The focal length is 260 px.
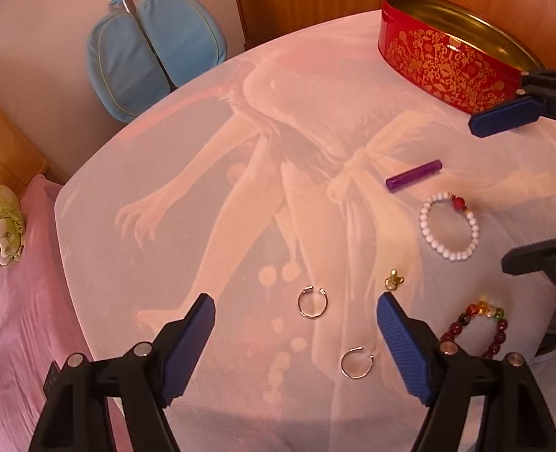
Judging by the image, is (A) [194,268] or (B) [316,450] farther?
(A) [194,268]

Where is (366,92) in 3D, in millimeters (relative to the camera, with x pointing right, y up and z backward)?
(95, 148, -244)

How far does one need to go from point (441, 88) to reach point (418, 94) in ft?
0.100

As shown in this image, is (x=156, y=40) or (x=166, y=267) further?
(x=156, y=40)

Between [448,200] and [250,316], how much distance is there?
0.596 feet

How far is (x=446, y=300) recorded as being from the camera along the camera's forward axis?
14.9 centimetres

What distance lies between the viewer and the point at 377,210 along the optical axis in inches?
7.30

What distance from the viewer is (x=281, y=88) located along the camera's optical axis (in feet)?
0.856

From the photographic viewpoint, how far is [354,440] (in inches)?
4.73

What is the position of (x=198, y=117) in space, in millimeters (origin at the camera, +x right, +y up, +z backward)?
(-90, 119, -258)

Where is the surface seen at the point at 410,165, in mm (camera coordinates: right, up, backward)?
(114, 53, -198)

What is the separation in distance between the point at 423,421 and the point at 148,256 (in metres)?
0.246

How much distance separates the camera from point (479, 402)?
0.109 m

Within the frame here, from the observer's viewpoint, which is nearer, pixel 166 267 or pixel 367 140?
pixel 166 267

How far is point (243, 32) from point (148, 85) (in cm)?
67.8

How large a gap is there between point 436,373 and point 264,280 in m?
0.131

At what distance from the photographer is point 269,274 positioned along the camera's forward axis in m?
0.177

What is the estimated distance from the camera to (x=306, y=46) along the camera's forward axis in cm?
30.1

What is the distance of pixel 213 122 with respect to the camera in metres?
0.250

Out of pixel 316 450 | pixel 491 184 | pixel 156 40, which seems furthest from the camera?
pixel 156 40

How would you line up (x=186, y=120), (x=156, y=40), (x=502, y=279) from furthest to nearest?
(x=156, y=40) > (x=186, y=120) > (x=502, y=279)

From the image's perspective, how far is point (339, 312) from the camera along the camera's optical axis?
0.524 ft

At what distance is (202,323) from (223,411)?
0.096 meters
